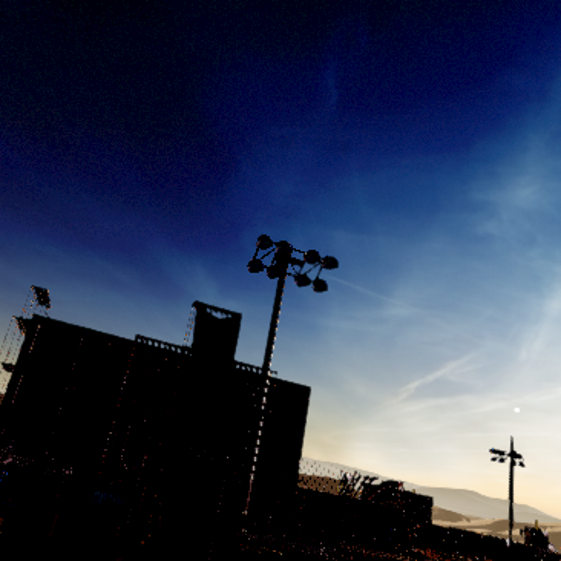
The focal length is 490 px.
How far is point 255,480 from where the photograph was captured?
38015 millimetres

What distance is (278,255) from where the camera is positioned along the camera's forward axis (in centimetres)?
1643

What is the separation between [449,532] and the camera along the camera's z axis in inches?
2017

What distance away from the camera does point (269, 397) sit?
4216 centimetres

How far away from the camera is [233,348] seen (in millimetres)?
39914

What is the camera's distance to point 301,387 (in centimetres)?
4359

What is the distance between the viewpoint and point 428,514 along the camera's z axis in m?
52.0

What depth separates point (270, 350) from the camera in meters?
15.7
